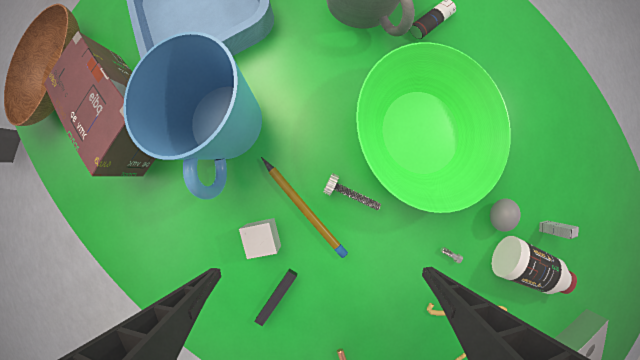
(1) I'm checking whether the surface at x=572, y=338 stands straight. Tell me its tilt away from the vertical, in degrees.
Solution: 0
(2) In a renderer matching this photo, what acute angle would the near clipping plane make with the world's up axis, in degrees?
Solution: 89
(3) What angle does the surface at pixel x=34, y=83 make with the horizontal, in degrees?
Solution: 43
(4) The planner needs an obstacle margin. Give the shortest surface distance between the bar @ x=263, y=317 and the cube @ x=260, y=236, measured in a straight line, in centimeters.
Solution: 2.4
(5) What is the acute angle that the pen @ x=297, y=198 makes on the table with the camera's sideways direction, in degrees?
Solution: 50
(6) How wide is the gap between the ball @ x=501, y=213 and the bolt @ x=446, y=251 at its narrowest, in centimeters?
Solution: 4.5
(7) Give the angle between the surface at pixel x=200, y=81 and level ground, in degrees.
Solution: 86
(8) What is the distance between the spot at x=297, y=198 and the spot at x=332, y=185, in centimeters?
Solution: 3.5
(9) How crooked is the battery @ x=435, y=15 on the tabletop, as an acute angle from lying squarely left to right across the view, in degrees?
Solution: 43
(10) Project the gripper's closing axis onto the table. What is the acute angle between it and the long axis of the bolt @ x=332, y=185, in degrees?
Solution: 26
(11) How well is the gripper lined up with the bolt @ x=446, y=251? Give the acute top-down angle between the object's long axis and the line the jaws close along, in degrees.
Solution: 31
